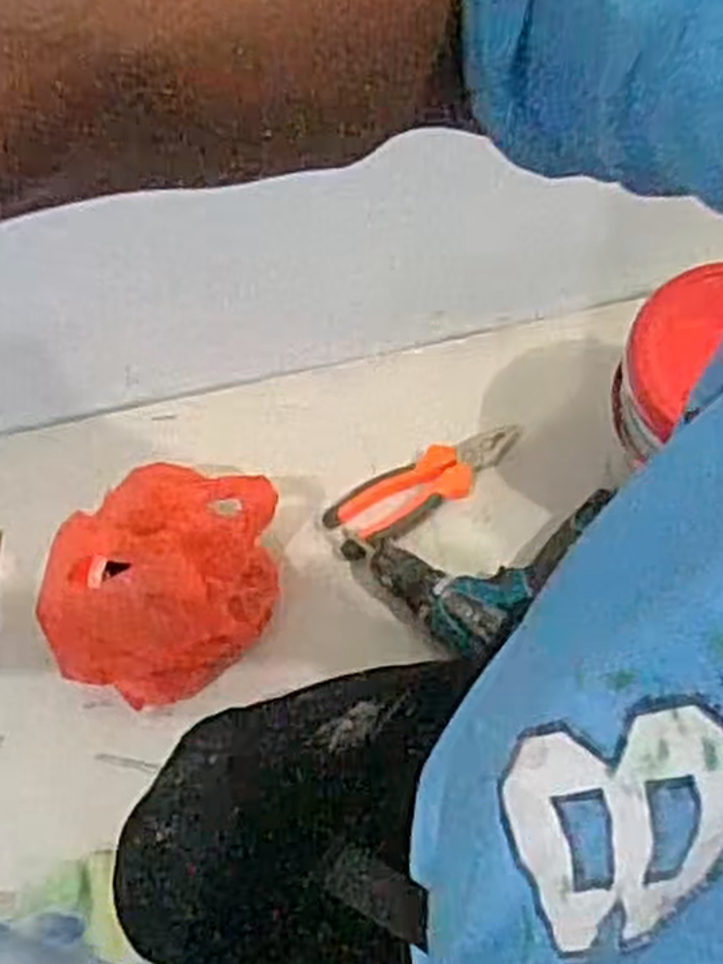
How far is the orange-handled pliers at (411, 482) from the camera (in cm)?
93.6
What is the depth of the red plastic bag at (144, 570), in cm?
83.3
